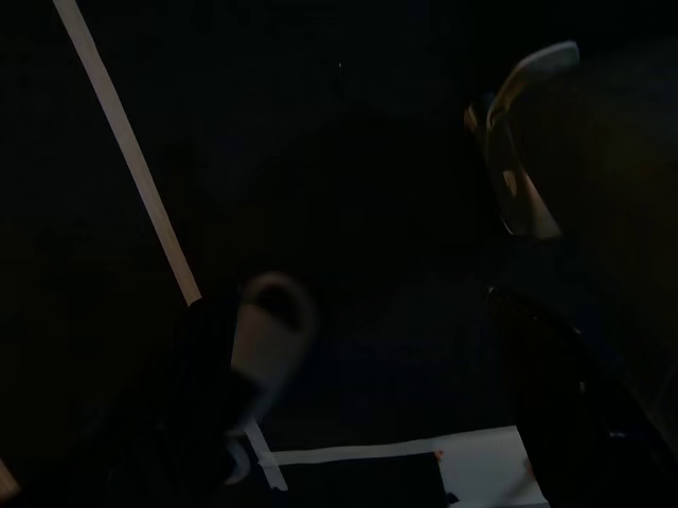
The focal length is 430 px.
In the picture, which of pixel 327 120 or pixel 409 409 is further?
pixel 409 409

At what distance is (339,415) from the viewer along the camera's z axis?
625mm

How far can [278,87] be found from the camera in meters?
0.498

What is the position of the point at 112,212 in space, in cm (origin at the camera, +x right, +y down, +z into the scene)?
(-30.3, -4.8, 55.8)

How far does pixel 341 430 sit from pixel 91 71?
581 mm

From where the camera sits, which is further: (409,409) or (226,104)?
(409,409)

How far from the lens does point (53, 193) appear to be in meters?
0.560

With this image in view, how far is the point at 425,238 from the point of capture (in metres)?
0.531

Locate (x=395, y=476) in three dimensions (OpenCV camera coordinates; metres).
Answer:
(0.079, 0.352, 0.658)

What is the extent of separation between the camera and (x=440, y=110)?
48.8cm

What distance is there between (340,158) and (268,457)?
473 millimetres

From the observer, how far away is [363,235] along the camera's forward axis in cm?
53.7

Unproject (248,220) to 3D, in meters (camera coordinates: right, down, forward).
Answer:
(-0.122, -0.036, 0.546)

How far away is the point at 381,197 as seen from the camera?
1.710 ft

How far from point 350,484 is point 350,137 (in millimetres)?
528

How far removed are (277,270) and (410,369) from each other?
22.9 centimetres

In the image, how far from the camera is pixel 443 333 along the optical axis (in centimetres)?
57.1

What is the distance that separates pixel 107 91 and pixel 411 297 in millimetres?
454

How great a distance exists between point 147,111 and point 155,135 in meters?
0.030

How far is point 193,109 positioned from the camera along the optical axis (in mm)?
515
